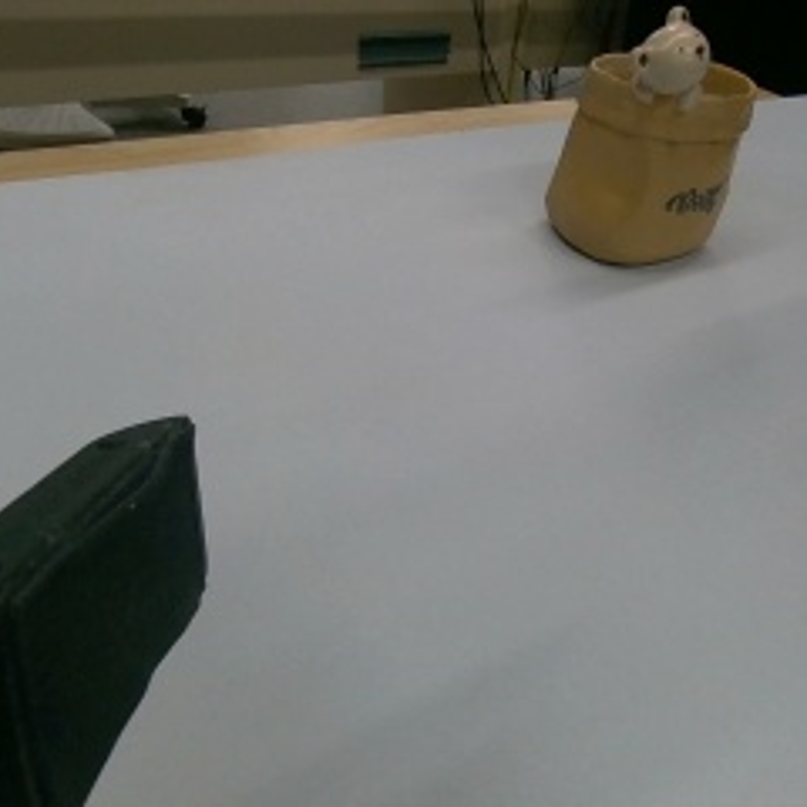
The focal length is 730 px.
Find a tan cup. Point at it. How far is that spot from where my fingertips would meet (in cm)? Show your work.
Where the fingertips would meet: at (517, 445), depth: about 11.2 cm
Tan cup: at (647, 159), depth: about 30.7 cm
Forward = object depth - fingertip depth = 30.7 - 11.2 = 19.5 cm
Right of the fingertips: about 7.4 cm
Down from the fingertips: about -10.9 cm
Straight-line distance = sqrt(forward^2 + right^2 + down^2) = sqrt(19.5^2 + 7.4^2 + (-10.9)^2) = 23.5 cm
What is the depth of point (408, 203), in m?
0.372
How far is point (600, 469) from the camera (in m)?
0.230
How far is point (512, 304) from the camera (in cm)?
30.3
